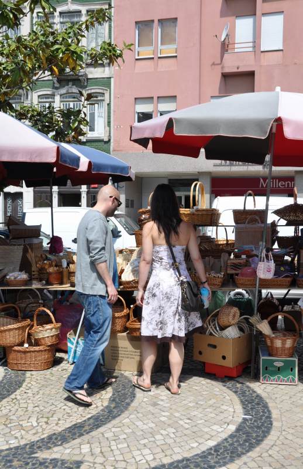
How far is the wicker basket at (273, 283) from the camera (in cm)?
509.4
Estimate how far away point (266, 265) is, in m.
4.83
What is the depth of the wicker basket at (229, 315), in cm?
502.7
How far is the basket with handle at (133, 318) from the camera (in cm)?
510.9
